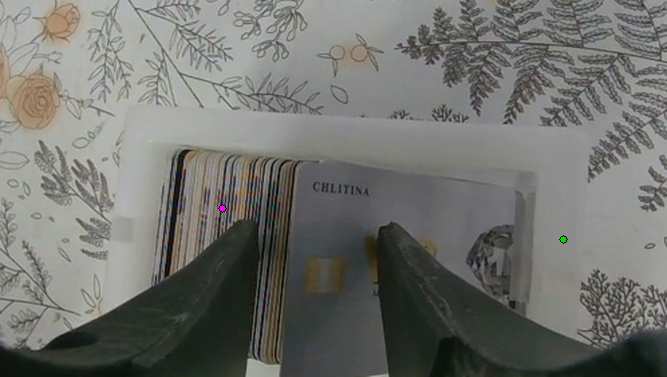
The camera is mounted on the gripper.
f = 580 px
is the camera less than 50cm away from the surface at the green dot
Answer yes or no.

Yes.

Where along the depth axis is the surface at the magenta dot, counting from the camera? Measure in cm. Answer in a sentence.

I'd estimate 15.2cm.

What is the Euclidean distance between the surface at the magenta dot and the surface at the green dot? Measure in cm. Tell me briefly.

approx 11.4cm

